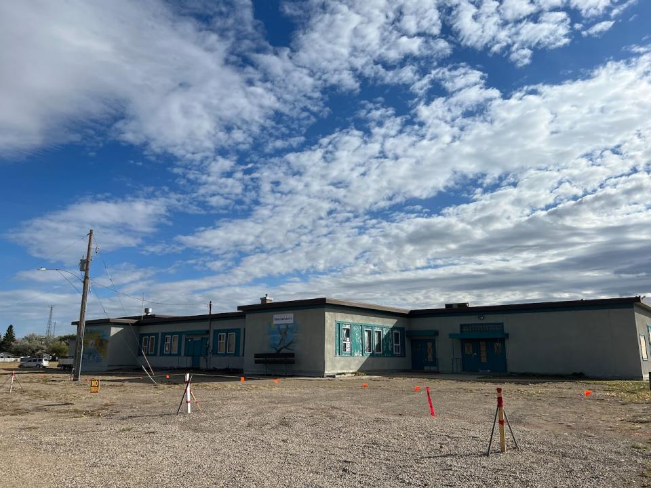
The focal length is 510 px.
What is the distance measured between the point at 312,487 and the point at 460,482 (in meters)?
1.95

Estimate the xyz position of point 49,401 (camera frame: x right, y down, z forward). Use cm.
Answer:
(-910, 519, 1683)

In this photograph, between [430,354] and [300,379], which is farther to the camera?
[430,354]

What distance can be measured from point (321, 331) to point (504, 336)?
36.5ft

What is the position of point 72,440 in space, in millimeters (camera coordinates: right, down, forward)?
(-4759, 3699, 9633)

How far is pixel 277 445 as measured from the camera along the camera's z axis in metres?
9.04

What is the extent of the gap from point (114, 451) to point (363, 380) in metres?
18.7

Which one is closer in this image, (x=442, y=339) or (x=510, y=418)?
(x=510, y=418)

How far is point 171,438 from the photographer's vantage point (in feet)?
32.0

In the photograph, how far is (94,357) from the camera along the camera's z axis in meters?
41.6

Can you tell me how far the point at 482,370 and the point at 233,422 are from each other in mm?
23514

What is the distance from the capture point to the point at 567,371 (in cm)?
2833

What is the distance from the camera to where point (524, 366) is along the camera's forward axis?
98.0ft

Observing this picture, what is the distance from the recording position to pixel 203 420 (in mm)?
11922

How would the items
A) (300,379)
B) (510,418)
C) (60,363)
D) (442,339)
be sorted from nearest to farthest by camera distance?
(510,418) < (300,379) < (442,339) < (60,363)

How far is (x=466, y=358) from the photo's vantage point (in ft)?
106

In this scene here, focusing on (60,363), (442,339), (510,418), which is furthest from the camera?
(60,363)

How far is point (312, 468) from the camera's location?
293 inches

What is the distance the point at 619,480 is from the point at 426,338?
27.8 meters

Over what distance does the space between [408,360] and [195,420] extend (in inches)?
971

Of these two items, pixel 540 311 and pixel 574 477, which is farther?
pixel 540 311

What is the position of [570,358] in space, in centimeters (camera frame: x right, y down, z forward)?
(1358, 637, 2831)

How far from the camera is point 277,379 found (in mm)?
25531
